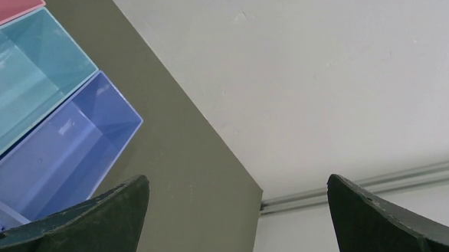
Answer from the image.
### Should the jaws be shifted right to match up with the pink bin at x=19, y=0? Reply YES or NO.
NO

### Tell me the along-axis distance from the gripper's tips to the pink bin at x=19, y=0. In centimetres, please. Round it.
21

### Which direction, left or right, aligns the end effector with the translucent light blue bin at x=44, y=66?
left

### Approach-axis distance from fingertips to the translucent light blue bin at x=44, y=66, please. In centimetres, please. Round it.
19

